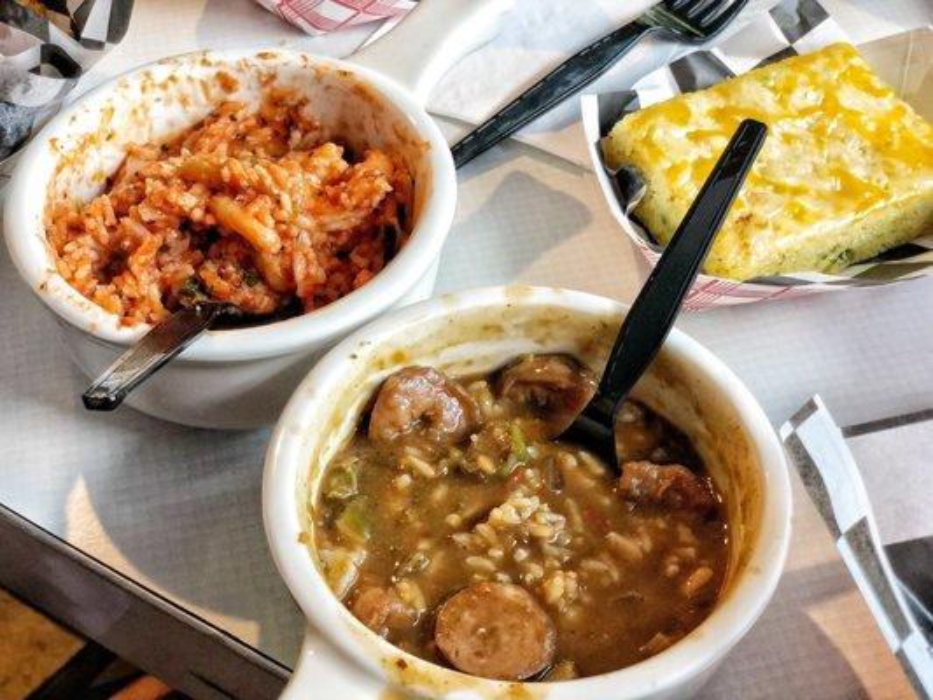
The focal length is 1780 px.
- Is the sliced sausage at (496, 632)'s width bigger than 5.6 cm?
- no
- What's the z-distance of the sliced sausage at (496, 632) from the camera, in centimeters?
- 41.3 cm
